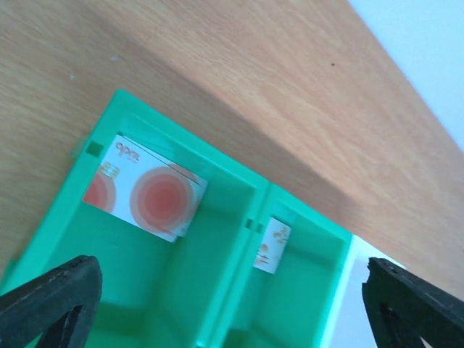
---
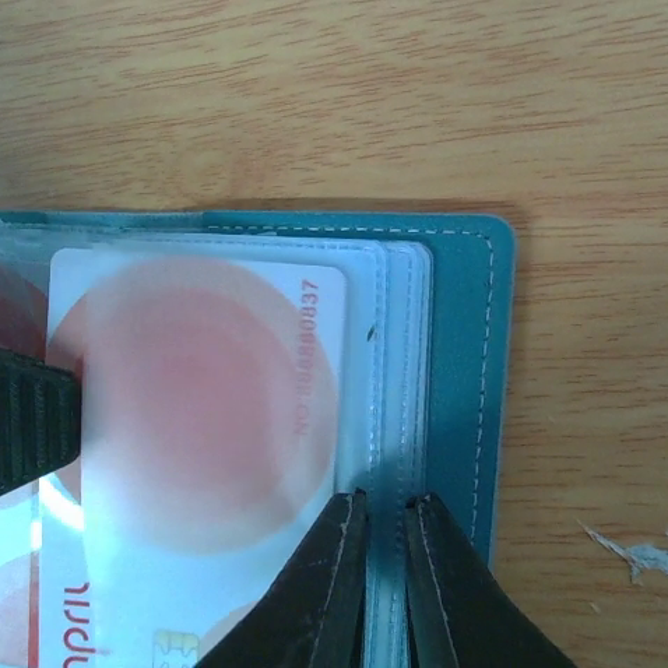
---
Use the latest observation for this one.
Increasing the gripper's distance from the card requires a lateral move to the right.
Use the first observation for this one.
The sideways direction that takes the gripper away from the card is right.
